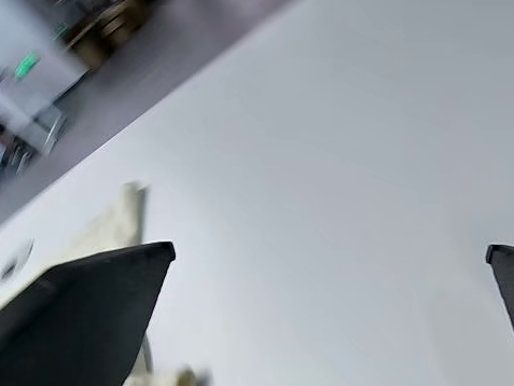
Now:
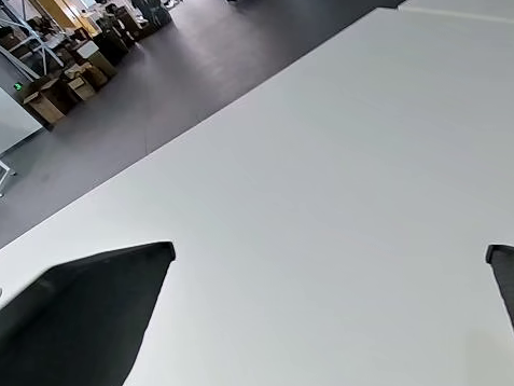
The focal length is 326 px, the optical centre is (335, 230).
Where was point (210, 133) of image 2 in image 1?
[231, 62]
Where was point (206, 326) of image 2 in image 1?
[223, 271]
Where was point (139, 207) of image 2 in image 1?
[162, 146]
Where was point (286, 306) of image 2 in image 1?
[305, 253]
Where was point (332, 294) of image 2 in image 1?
[357, 241]
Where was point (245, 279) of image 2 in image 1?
[263, 222]
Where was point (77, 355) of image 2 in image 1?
on the gripper
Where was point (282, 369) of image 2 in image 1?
[299, 321]
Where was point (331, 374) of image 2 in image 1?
[352, 331]
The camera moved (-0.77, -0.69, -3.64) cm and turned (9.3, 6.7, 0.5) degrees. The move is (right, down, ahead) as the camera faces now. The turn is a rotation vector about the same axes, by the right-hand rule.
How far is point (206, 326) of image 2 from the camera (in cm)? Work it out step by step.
Match in image 1: (223, 271)
Lens distortion: small
Without the rotation = (223, 271) rotated by (-9.3, -6.7, -0.5) degrees = (174, 331)
Parallax in x = 174 - 206 = -32 px
Pixels from centre = 174 - 335 = -161 px
Depth = (focal length × move right - pixels from centre × move ahead) / parallax = (326 × (-0.77) - (-161) × (-3.64)) / (-32) = (-251.02 - 586.04) / (-32) = -837.06 / (-32) = 26.2 cm
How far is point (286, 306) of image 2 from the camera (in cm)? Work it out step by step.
Match in image 1: (305, 253)
Lens distortion: small
Without the rotation = (305, 253) rotated by (-9.3, -6.7, -0.5) degrees = (265, 309)
Parallax in x = 265 - 286 = -21 px
Pixels from centre = 265 - 335 = -70 px
Depth = (focal length × move right - pixels from centre × move ahead) / parallax = (326 × (-0.77) - (-70) × (-3.64)) / (-21) = (-251.02 - 254.8) / (-21) = -505.82 / (-21) = 24.1 cm
